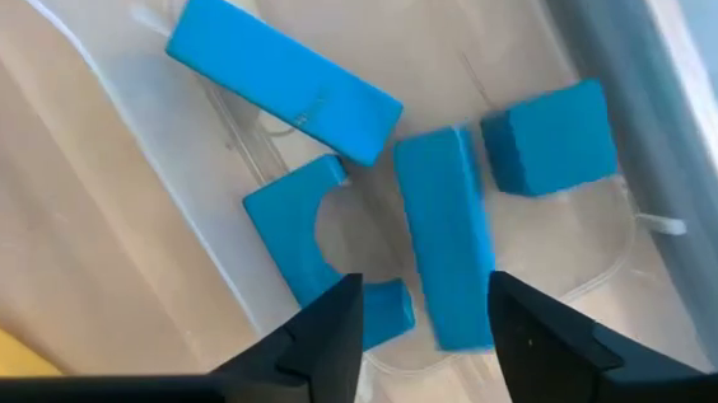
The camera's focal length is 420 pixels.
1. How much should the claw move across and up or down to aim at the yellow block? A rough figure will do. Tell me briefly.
Correction is 148 mm left and 42 mm down.
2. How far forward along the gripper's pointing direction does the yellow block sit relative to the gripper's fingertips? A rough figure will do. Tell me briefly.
Approximately 23 mm.
